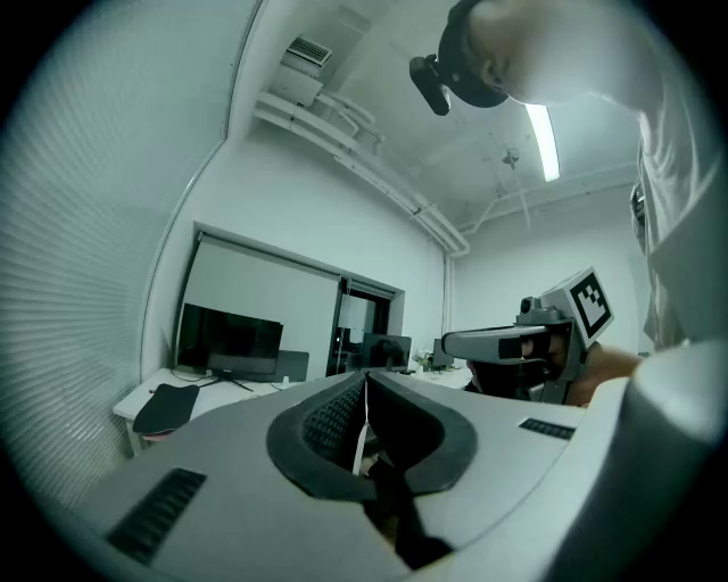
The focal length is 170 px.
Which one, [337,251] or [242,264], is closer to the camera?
[242,264]

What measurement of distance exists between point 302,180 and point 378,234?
3.535 ft

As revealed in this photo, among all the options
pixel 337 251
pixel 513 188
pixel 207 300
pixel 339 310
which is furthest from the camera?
pixel 513 188

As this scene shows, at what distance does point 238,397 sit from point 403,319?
1912 mm

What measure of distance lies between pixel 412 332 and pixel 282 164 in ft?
8.356

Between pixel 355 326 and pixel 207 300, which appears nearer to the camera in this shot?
pixel 207 300

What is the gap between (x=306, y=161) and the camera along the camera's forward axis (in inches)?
61.12

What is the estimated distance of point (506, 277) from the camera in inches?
96.83

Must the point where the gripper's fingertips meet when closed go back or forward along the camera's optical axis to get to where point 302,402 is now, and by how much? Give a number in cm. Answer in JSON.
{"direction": "back", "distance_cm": 4.5}

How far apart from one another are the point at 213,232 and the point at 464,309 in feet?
12.003

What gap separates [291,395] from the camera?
0.072 metres

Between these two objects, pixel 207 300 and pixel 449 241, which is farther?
pixel 449 241

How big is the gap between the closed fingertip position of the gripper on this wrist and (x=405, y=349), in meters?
1.878

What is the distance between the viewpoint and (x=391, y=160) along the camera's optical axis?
209.5 cm

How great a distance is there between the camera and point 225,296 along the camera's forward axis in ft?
3.836

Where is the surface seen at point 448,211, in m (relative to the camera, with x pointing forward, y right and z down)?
(3.006, 1.615, -1.560)

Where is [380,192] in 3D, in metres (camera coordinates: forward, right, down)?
(2.229, 0.201, -1.399)

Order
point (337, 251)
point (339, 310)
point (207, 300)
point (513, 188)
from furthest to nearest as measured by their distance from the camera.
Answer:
point (513, 188) > point (339, 310) > point (337, 251) > point (207, 300)

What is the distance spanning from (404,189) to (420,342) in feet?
6.894

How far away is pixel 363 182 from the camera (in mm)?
2043

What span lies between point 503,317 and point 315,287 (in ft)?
9.481

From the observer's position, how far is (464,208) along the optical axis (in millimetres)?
2884

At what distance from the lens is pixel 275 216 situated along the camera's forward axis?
1.331 m

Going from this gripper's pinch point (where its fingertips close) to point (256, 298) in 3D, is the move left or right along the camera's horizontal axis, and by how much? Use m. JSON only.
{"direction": "left", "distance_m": 0.946}

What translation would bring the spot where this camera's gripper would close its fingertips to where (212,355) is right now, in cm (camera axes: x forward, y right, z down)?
(72.6, -98.4, 35.3)

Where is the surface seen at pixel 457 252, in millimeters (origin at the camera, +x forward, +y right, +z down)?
(3072, 1780, -750)

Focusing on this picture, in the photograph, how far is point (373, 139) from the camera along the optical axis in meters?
1.625
